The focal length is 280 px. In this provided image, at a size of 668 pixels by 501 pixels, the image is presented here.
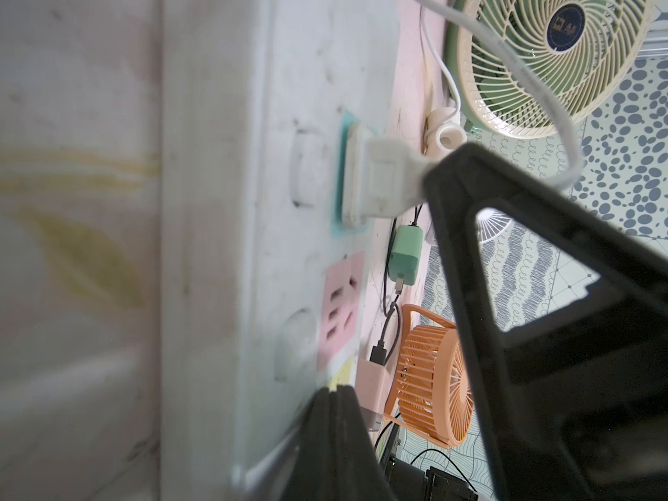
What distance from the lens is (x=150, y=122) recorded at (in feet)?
0.195

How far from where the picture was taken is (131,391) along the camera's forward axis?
0.069 m

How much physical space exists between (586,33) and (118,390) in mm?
533

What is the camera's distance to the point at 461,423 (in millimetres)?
362

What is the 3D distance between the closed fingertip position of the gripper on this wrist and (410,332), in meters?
0.326

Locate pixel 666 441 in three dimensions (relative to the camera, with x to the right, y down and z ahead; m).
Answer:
(0.075, 0.040, 0.064)

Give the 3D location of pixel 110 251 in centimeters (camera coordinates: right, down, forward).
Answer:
(-4.6, 0.0, 5.9)

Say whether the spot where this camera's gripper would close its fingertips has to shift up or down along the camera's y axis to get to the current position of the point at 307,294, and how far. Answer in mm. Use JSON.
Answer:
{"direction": "up", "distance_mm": 38}

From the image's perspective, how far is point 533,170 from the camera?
0.639m

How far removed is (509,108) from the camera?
14.98 inches

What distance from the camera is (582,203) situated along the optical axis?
601 mm

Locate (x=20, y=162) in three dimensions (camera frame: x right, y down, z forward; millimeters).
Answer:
(-50, -13, 45)

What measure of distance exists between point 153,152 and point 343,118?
0.151 feet

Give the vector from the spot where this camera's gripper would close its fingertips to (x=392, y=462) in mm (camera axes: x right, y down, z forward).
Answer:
(99, 289, 389)

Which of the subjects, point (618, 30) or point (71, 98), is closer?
point (71, 98)

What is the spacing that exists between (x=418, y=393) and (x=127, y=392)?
13.63 inches

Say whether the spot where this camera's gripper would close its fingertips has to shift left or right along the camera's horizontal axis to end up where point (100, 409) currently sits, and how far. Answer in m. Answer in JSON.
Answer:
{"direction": "left", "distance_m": 0.053}

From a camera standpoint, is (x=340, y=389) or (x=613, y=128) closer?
(x=340, y=389)

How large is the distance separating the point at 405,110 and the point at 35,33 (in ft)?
0.827

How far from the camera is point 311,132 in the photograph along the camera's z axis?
62mm

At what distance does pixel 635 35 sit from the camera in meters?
0.344

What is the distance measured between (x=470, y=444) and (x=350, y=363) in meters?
0.825

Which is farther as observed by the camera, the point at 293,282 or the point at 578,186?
the point at 578,186

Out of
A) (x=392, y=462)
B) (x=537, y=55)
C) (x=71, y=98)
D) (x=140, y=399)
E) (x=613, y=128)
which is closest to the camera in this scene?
(x=71, y=98)

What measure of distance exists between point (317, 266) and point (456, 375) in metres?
0.351

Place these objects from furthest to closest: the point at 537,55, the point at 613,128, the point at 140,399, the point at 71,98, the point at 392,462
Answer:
the point at 613,128, the point at 392,462, the point at 537,55, the point at 140,399, the point at 71,98

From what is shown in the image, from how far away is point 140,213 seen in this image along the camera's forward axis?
62mm
